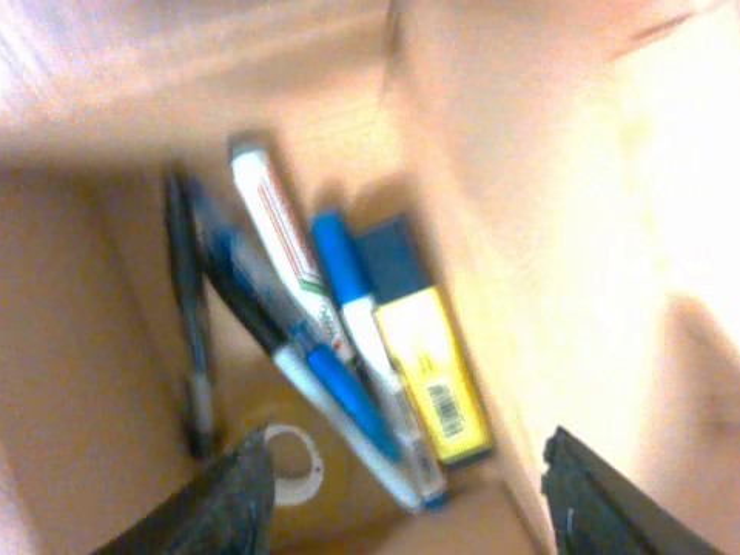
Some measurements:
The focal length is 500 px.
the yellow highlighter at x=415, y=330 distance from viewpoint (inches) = 8.3
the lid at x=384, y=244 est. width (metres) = 0.022
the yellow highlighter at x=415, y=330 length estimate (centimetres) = 11.2
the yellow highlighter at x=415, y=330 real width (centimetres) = 2.7
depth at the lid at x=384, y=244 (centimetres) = 20.8
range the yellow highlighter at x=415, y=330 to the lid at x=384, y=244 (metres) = 0.038
